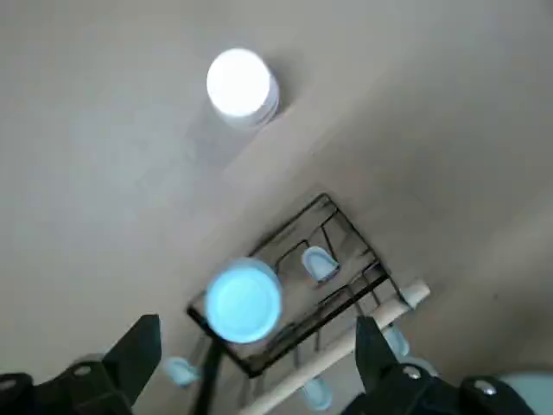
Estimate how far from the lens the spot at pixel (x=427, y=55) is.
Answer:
About 369 mm
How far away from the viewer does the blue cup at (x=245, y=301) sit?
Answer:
About 247 mm
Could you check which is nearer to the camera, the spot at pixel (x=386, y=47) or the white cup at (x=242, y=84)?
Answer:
The white cup at (x=242, y=84)
